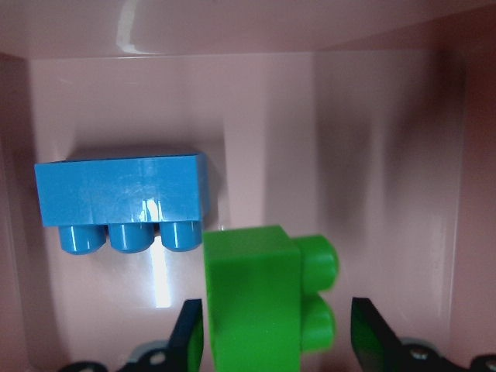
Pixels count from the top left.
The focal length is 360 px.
<question>Along its longest axis, how long is the blue block at x=128, y=195? No need to be exact. Tell me briefly.</question>
<answer>Maybe 10 centimetres.</answer>
<question>Estimate the real-world distance between the blue block at x=128, y=195 and the green block at x=266, y=275. No need to be exact. Tell me briefly.</question>
<answer>Just about 11 centimetres.</answer>
<question>How far off is the green block at x=266, y=275 from whoever took this picture? No need to be exact. Tell me briefly.</question>
<answer>13 centimetres from the camera.</answer>
<question>Let me know whether the blue block at x=128, y=195 exceeds 4 centimetres in width.</question>
<answer>Yes</answer>
